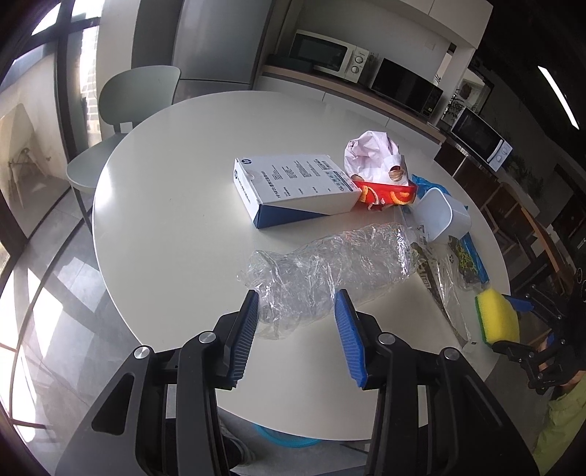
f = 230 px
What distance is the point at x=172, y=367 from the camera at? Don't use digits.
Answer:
six centimetres
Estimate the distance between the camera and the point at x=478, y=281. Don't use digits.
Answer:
twenty-three centimetres
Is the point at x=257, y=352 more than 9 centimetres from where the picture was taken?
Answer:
yep
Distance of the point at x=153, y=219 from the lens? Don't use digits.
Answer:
seventeen centimetres
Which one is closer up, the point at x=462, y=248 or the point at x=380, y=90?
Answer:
the point at x=462, y=248
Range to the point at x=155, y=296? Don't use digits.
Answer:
thirteen centimetres
